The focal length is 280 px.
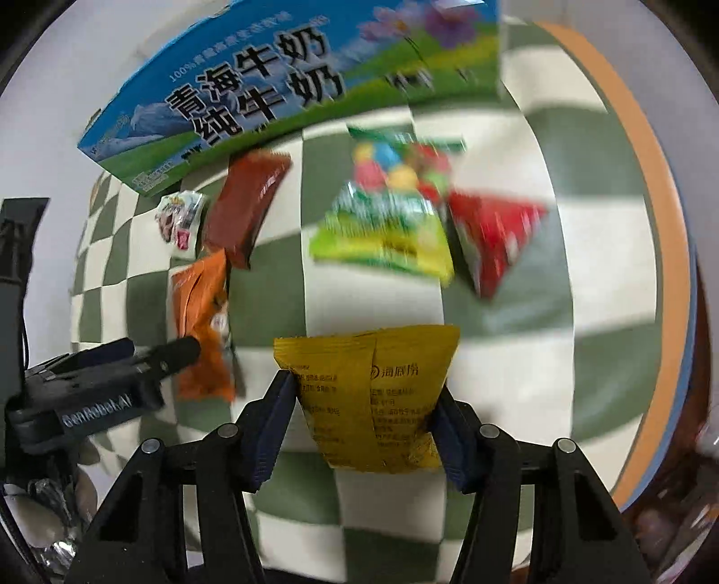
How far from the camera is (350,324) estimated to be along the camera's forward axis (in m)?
0.172

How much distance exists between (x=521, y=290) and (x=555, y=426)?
0.099 m

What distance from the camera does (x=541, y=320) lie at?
147 mm

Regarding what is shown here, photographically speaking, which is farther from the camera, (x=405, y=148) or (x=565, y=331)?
(x=405, y=148)

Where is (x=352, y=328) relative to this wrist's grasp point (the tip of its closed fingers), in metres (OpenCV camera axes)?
(-0.004, -0.021, 0.042)

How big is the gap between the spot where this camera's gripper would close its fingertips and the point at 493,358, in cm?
8.6

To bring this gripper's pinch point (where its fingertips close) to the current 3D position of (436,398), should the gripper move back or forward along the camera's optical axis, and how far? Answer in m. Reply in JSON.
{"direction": "back", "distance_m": 0.039}

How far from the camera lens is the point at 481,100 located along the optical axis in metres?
0.158

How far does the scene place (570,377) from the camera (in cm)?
14.2

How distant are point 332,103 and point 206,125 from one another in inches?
4.15

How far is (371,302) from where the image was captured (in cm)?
17.0

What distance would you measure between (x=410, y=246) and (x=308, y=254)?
0.228 feet

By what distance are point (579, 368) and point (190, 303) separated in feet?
0.934

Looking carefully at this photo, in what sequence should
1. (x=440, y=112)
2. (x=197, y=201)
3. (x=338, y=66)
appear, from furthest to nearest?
(x=197, y=201)
(x=440, y=112)
(x=338, y=66)

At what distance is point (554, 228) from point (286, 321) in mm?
190

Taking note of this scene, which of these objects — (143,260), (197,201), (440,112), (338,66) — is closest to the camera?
(338,66)

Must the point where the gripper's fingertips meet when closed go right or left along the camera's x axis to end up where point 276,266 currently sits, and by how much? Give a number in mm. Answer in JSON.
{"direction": "left", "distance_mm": 59}

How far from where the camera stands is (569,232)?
138mm

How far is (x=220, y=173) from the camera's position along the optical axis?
0.220 m

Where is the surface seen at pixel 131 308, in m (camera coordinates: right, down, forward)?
(-0.264, 0.006, 0.244)

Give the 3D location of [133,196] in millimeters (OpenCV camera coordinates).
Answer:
(-323, -154, 280)

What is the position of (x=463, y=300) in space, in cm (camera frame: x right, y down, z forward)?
(6.3, -0.2, 15.8)

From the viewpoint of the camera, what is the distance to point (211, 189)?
0.720 feet

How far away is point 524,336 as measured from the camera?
0.151 meters

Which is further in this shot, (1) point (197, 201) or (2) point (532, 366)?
(1) point (197, 201)

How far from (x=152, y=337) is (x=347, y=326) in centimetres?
21.6
